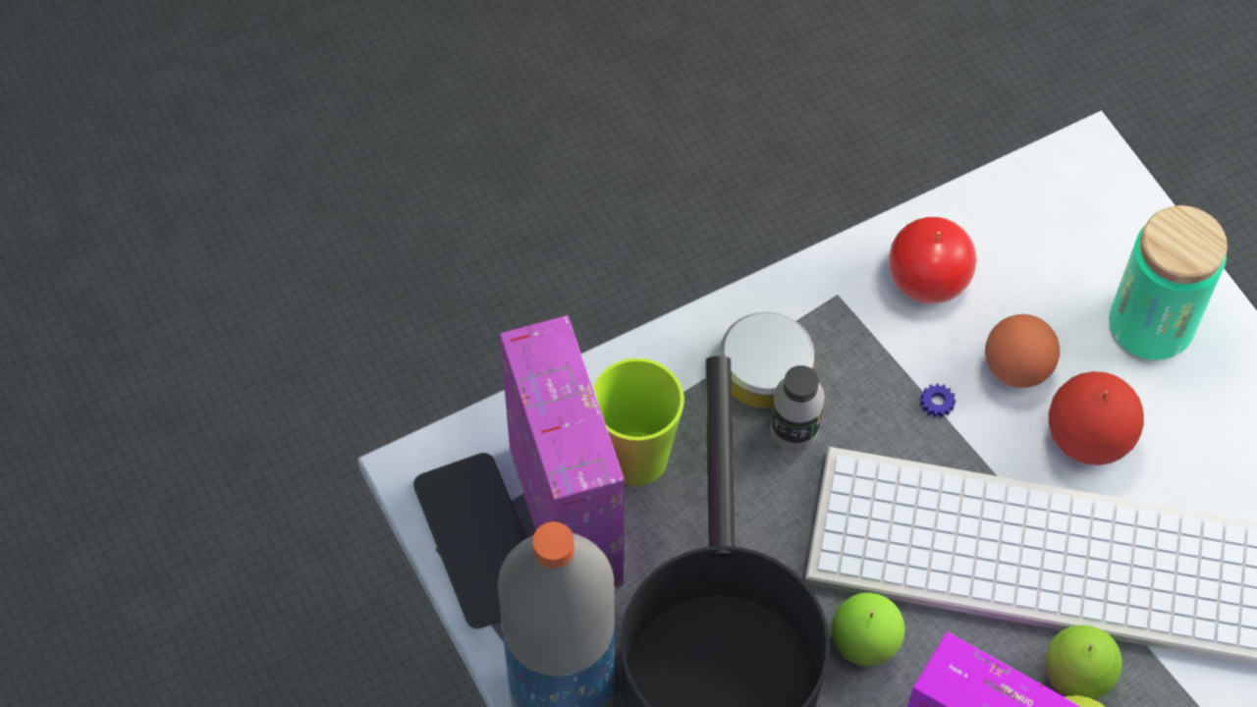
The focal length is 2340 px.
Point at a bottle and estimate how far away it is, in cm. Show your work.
Pixel: (558, 621)
Endpoints: (501, 615), (613, 614)
Span in pixels = sqrt((613 - 501)^2 + (615 - 614)^2) = 112 px
Real span ≈ 8.4 cm
Distance from the camera = focal length * real span / span in pixels = 2340 * 8.4 / 112 = 175.5 cm
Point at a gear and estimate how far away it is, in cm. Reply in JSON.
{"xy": [939, 393], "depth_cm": 211.2}
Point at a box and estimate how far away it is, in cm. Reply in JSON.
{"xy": [562, 438], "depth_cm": 186.0}
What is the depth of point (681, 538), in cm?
204.7
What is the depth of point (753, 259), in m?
3.17
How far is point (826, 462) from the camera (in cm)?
207.0
